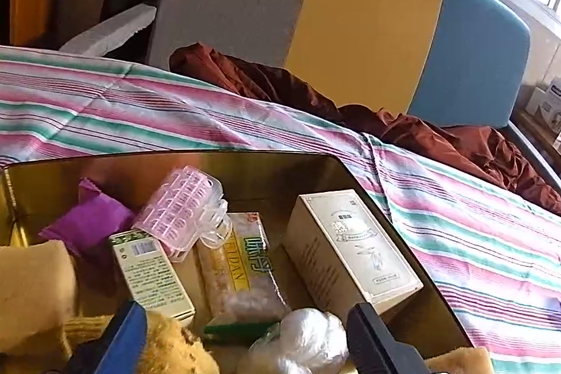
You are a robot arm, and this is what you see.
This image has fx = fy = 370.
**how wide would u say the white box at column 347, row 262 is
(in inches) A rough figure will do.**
3 in

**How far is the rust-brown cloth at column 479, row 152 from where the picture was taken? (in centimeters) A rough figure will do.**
61 cm

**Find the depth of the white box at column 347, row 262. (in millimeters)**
217 mm

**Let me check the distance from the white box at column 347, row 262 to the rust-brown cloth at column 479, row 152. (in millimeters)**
585 mm

